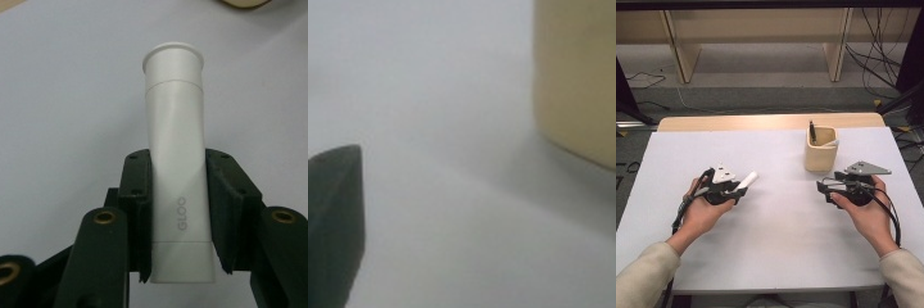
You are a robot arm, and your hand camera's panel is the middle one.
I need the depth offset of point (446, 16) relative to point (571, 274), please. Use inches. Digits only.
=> 5.1
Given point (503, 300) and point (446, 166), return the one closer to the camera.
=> point (503, 300)
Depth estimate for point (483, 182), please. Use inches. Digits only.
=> 8.5
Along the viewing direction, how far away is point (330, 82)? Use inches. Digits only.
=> 10.8
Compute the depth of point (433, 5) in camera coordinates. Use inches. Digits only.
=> 12.7
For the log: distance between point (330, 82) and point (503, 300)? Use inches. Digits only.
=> 6.5
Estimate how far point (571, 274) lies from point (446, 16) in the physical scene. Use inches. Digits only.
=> 7.7
